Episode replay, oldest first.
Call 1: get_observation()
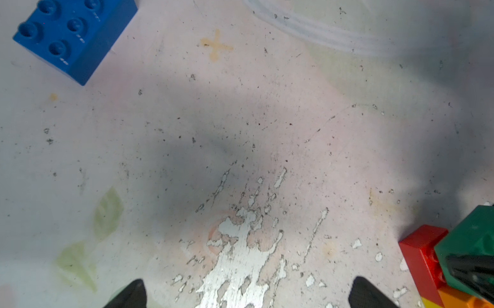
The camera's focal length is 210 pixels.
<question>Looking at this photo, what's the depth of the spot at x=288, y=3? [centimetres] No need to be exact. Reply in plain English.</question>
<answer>In camera coordinates, the spot at x=288, y=3 has a depth of 18 cm.</answer>
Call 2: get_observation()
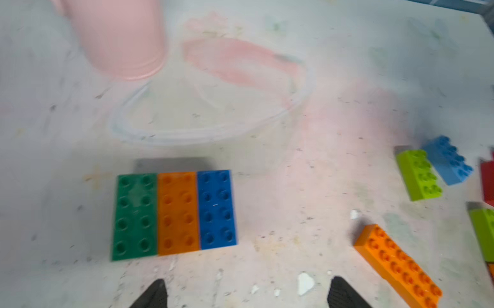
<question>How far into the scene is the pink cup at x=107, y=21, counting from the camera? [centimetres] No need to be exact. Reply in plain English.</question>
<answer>From the lens, the pink cup at x=107, y=21 is about 20 cm away.</answer>
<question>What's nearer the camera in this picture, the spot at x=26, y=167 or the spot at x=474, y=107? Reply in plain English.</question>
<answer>In the depth comparison of the spot at x=26, y=167 and the spot at x=474, y=107, the closer one is the spot at x=26, y=167.</answer>
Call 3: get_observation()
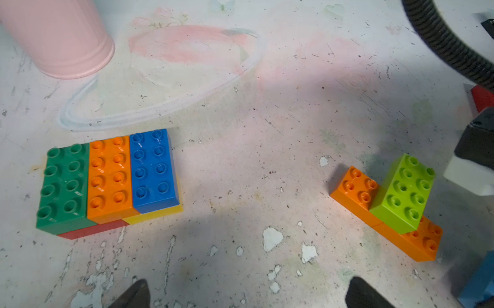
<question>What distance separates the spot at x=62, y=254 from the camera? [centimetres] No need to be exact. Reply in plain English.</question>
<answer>Measured from the camera, the spot at x=62, y=254 is 18 cm away.</answer>
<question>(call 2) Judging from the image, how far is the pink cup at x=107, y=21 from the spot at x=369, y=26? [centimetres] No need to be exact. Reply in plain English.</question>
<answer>The vector from the pink cup at x=107, y=21 to the spot at x=369, y=26 has a length of 43 cm.</answer>
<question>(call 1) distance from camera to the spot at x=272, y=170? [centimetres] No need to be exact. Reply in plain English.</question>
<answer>Relative to the camera, the spot at x=272, y=170 sits at a depth of 16 cm.</answer>
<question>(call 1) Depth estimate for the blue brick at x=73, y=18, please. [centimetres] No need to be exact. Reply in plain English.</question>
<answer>The blue brick at x=73, y=18 is at a depth of 13 cm.</answer>
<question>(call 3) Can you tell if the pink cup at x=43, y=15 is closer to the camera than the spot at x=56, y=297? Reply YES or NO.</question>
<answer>NO</answer>
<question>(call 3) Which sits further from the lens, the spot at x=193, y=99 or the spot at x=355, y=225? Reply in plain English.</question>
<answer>Looking at the spot at x=355, y=225 and the spot at x=193, y=99, the one further back is the spot at x=193, y=99.</answer>
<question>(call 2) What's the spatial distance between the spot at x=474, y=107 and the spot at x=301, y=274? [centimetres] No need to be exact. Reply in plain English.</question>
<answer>The spot at x=474, y=107 and the spot at x=301, y=274 sit about 46 cm from each other.</answer>
